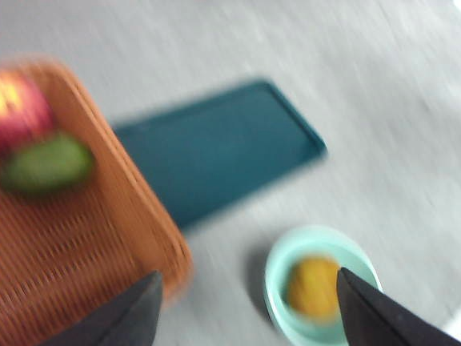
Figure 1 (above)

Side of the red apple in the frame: left.
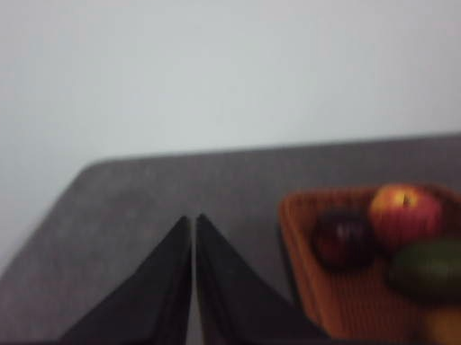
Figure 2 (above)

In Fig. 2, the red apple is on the right.
